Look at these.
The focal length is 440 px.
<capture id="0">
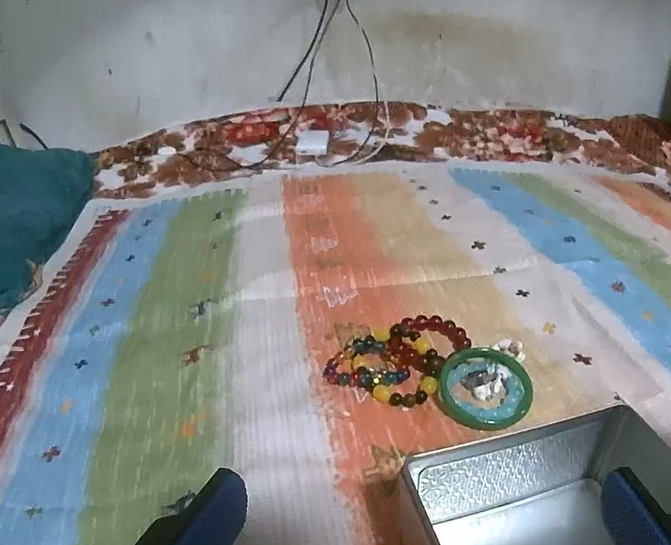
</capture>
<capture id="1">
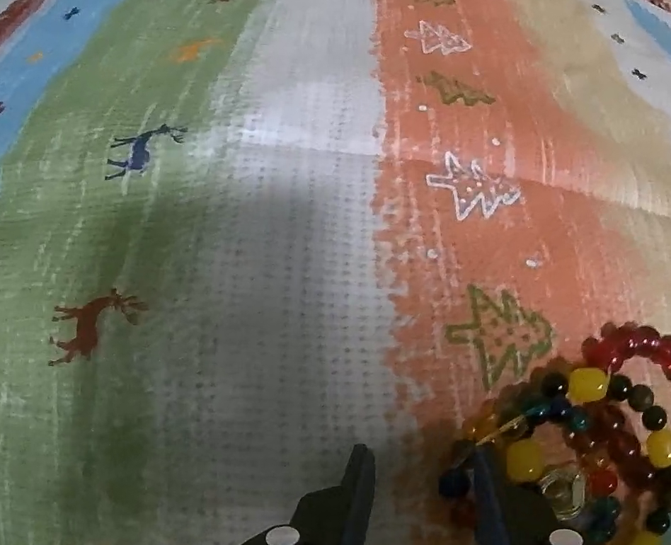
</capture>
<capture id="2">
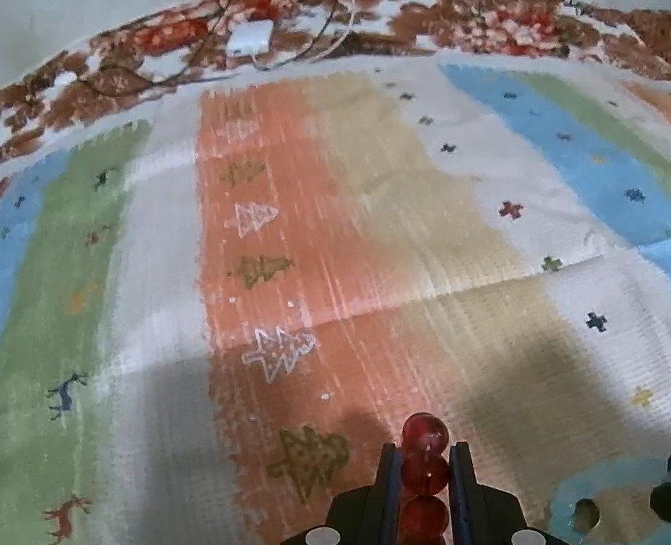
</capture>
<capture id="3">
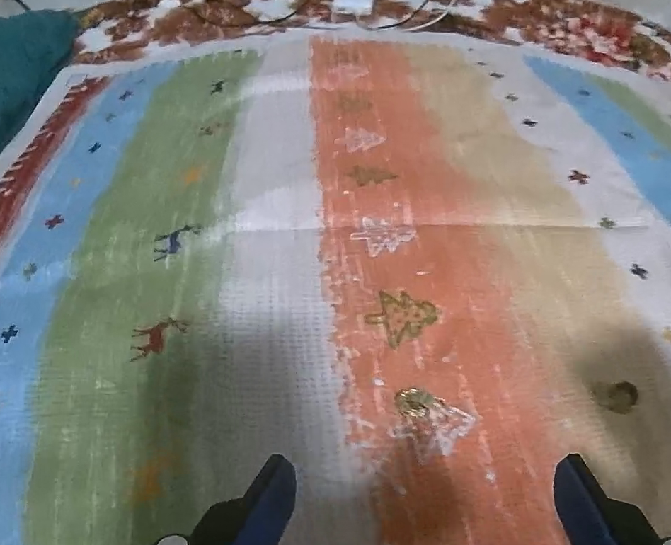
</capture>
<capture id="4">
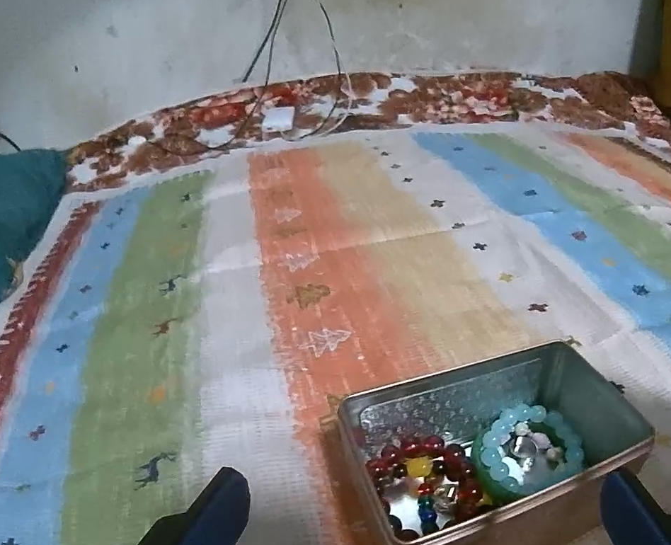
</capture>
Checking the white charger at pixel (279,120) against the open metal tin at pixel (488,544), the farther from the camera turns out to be the white charger.
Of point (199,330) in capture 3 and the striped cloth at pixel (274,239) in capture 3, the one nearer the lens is point (199,330) in capture 3.
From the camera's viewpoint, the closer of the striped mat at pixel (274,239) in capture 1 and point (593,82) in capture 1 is the striped mat at pixel (274,239) in capture 1.
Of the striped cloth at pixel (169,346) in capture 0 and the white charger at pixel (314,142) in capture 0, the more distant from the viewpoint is the white charger.
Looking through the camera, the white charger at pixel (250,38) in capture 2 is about 25.9 inches away.
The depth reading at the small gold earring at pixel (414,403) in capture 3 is 8.1 inches.
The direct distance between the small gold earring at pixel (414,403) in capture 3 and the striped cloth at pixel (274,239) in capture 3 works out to 5.7 inches.
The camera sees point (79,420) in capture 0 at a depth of 12.2 inches.
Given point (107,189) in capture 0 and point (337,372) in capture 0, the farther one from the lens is point (107,189) in capture 0.
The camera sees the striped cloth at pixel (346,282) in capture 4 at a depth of 16.7 inches.
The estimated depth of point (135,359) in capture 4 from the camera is 14.2 inches.
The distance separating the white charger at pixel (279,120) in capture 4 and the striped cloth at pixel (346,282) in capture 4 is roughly 26.6 inches.
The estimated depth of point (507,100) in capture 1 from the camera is 8.5 inches.
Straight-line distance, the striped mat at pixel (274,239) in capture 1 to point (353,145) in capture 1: 2.3 inches.
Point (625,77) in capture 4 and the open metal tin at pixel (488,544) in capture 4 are 57.2 inches apart.
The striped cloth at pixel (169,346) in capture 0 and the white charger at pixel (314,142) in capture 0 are 27.4 inches apart.
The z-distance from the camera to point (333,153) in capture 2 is 15.5 inches.
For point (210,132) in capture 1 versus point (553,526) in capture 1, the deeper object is point (210,132) in capture 1.
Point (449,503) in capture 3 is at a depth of 6.7 inches.
